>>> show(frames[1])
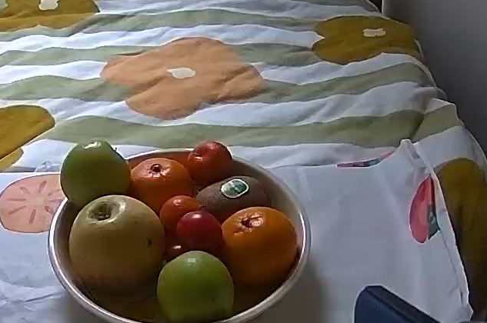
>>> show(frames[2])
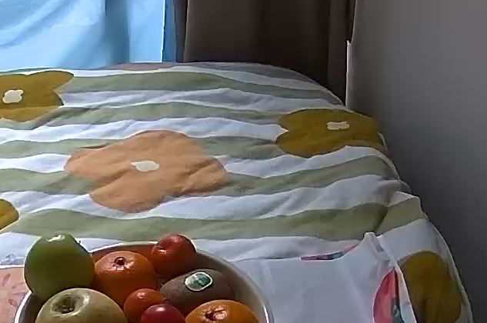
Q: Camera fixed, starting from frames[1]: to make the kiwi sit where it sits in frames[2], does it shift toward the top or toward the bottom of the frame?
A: toward the bottom
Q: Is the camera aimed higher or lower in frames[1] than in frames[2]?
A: lower
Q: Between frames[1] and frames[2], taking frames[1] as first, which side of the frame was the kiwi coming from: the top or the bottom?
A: the top
